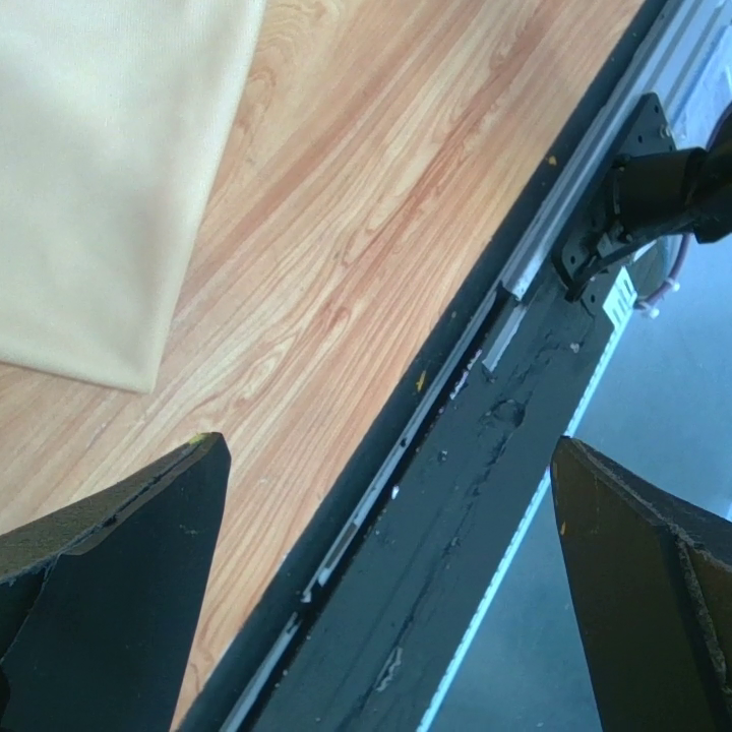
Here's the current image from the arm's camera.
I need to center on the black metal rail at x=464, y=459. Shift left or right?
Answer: right
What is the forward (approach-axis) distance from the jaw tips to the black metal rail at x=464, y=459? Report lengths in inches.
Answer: 5.8
